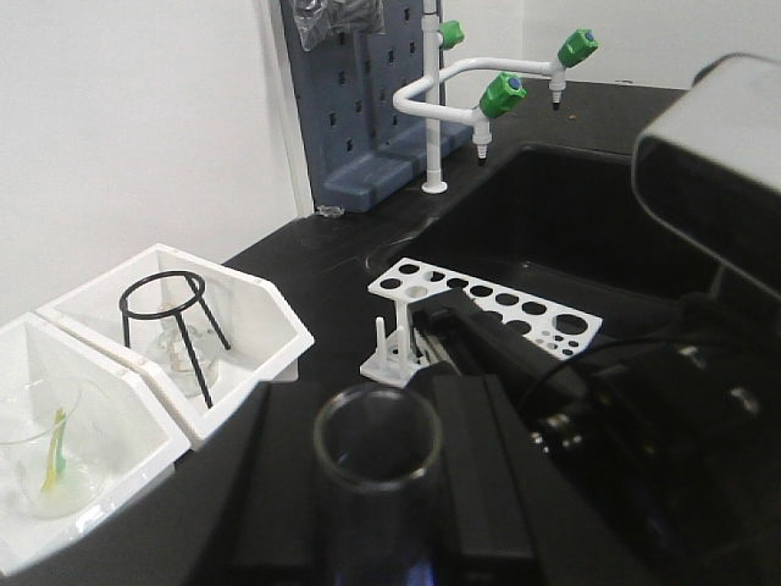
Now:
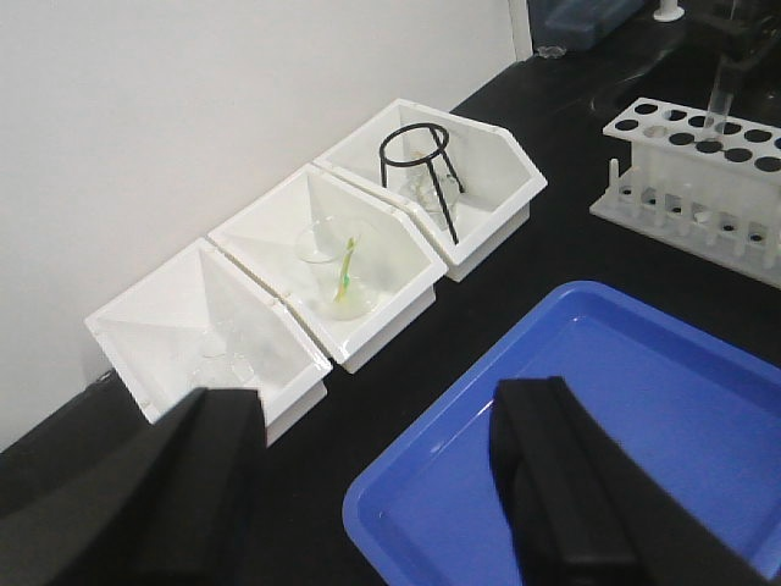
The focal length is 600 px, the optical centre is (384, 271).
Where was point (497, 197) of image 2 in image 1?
[262, 354]
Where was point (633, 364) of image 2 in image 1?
hidden
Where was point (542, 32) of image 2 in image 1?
[321, 192]
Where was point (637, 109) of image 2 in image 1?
[401, 268]
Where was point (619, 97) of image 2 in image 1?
[391, 257]
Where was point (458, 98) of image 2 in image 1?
[236, 249]
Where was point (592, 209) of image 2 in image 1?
[362, 369]
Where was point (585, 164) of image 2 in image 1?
[357, 321]
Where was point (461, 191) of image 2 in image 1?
[227, 347]
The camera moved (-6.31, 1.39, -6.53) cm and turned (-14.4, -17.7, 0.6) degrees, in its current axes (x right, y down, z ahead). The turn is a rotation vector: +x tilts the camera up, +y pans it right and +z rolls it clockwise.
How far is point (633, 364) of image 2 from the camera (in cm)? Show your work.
Same point in image 1: hidden, so can't triangulate
Depth by eye ≈ 55.4 cm
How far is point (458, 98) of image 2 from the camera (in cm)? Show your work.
Same point in image 1: (236, 249)
Lens distortion: small
Without the rotation = (236, 249) rotated by (14.4, 17.7, -0.6) degrees = (422, 96)
Parallax in x = 422 − 458 = -36 px
Pixels from centre = 422 − 384 = 38 px
Depth = (focal length × move right − pixels from centre × move ahead) / parallax = (600 × (-6.31) − 38 × (-6.53)) / (-36) = (-3786 − (-248.14)) / (-36) = -3537.86 / (-36) = 98.3 cm
